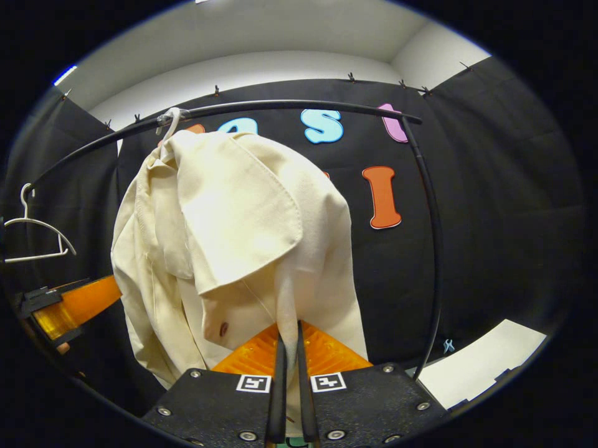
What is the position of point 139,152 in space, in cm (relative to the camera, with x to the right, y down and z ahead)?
(-95.0, -50.5, 84.2)

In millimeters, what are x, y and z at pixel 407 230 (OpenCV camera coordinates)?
(528, 33, 864)

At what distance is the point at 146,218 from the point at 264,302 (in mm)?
183

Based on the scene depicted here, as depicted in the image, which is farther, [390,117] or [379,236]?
[379,236]

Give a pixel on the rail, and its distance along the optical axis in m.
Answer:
[433,211], 0.303 m

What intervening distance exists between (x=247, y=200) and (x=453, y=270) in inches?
47.60

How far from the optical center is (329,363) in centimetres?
7.9

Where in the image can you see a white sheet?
[477,364]

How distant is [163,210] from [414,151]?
0.426 meters

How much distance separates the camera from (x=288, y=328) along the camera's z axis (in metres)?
0.113

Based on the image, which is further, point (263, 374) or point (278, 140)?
point (278, 140)

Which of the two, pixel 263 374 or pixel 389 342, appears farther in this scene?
pixel 389 342

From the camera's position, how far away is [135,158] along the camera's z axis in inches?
32.89

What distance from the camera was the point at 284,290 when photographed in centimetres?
12.2

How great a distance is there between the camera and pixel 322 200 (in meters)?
0.134

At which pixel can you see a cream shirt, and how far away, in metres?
[234,230], 0.132 metres

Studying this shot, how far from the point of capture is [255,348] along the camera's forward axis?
9.6 centimetres

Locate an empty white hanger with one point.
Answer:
(38,233)

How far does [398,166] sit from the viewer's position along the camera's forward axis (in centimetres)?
87.5

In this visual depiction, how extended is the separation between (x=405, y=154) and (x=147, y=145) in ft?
4.798

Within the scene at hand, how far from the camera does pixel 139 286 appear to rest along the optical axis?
17.4 centimetres
